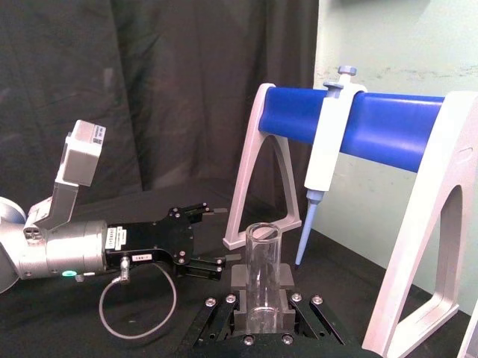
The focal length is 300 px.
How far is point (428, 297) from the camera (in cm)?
40.0
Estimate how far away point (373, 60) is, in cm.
68.9
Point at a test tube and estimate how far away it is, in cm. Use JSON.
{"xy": [263, 235], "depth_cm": 14.0}
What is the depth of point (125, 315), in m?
0.379
